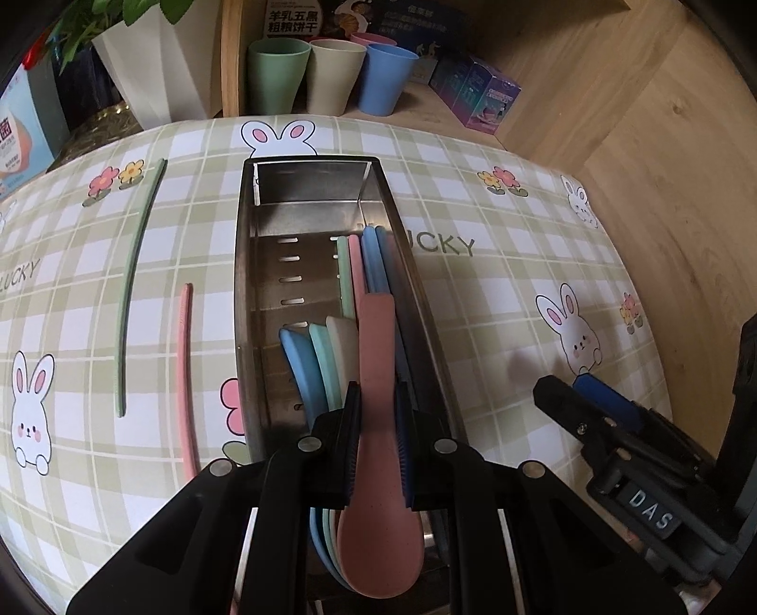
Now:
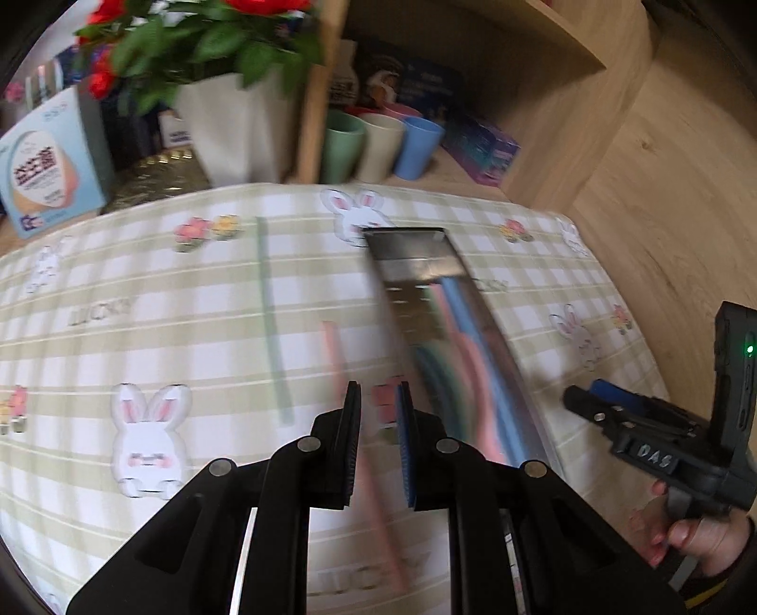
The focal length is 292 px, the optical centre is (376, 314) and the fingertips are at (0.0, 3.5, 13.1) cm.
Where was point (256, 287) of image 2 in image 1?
[131, 241]
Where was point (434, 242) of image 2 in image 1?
[364, 178]
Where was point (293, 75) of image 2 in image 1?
out of view
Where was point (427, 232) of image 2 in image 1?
[355, 163]
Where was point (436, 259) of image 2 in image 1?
[364, 201]
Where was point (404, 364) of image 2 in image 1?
[245, 347]
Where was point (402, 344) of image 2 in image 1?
[244, 317]
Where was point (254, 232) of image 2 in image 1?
[152, 176]
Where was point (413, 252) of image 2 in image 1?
[332, 191]
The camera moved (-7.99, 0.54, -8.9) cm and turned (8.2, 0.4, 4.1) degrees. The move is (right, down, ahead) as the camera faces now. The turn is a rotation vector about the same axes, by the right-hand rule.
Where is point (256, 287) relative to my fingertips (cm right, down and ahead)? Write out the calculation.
Match in image 1: (131, 241)
Lens distortion: too large to triangulate
Estimated depth ~ 25.1 cm
Right of the camera ~ -10.9 cm
Down from the camera ~ -2.5 cm
From the fingertips = (right, down, depth) - fingertips = (-10.9, -2.5, 25.1) - (0.0, 3.5, 13.1) = (-10.9, -6.0, 12.0) cm
If I closed now, would that point be between the fingertips? no
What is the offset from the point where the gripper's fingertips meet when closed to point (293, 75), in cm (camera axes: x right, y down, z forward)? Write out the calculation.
Match in image 1: out of view, so can't triangulate
Estimated depth ~ 17.9 cm
Right of the camera ~ -7.1 cm
Down from the camera ~ -20.5 cm
From the fingertips = (right, down, depth) - fingertips = (-7.1, -20.5, 17.9) - (0.0, 3.5, 13.1) = (-7.1, -24.0, 4.8) cm
If I closed now, would that point be between the fingertips? no
